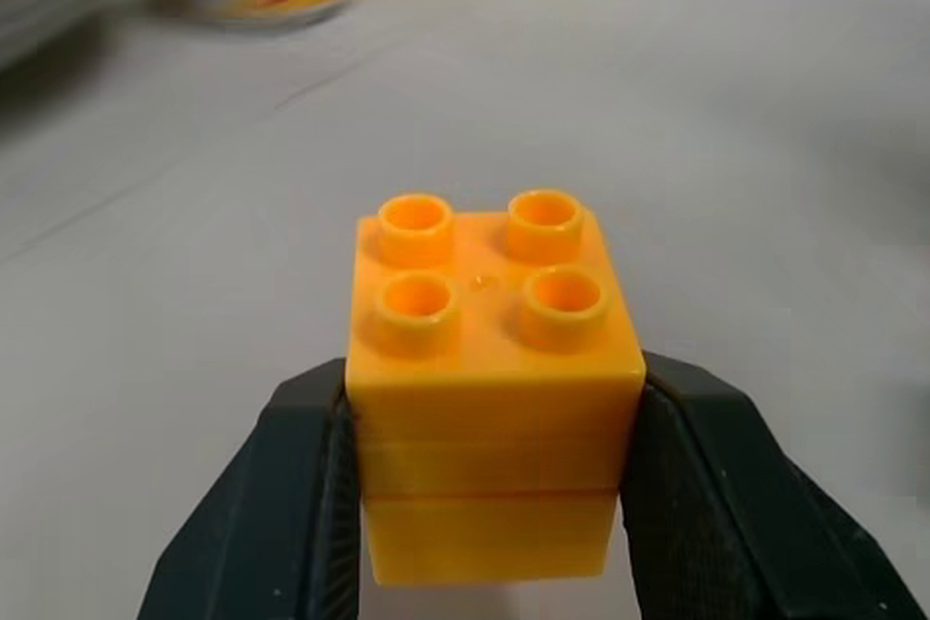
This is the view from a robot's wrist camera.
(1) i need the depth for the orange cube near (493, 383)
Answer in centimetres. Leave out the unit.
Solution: 8.2
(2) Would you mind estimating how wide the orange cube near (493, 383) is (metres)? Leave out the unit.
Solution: 0.031
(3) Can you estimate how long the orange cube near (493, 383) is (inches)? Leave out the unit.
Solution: 2.0
